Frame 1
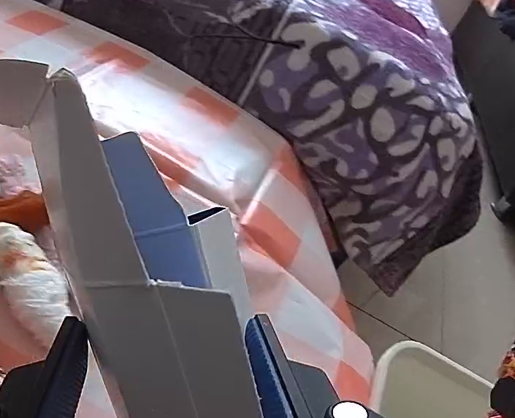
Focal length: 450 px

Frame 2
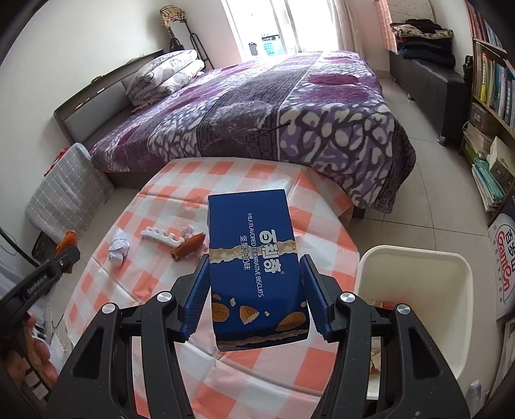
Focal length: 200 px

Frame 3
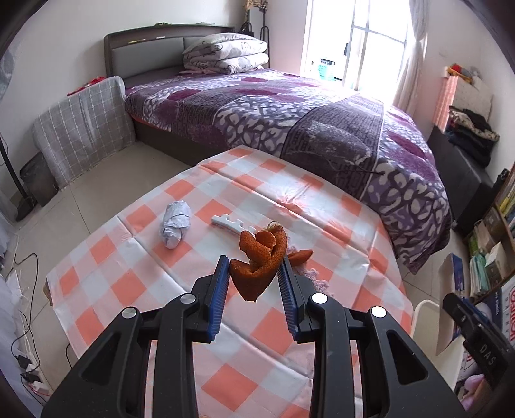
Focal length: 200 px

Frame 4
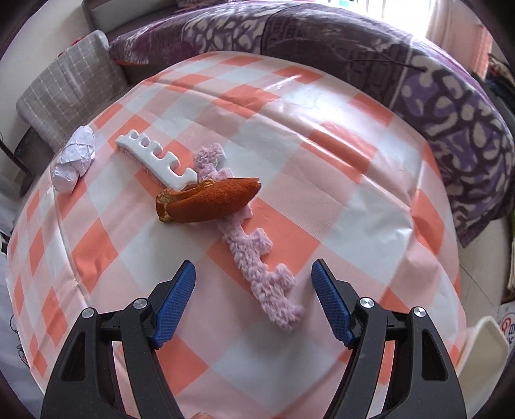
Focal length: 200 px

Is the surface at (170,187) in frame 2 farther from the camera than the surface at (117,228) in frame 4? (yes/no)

Yes

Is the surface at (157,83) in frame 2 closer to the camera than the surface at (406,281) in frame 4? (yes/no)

No

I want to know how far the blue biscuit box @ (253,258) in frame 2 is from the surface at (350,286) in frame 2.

Roughly 19.7 cm

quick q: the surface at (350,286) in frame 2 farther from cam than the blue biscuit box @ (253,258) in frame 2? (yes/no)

Yes

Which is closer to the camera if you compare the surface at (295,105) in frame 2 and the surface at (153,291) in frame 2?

The surface at (153,291) in frame 2

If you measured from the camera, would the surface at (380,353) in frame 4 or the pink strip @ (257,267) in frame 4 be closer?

The surface at (380,353) in frame 4

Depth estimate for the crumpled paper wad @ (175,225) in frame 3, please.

Roughly 31.6 cm

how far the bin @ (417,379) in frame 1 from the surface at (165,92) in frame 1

Roughly 35.9 cm

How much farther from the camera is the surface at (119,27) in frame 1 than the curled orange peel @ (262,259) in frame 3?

38.4 cm

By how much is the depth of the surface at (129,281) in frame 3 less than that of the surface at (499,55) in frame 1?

120.7 cm

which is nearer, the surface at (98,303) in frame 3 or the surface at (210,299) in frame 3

The surface at (210,299) in frame 3

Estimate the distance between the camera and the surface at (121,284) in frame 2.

Roughly 33.6 cm

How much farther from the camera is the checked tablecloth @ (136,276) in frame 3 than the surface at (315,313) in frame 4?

17.8 cm

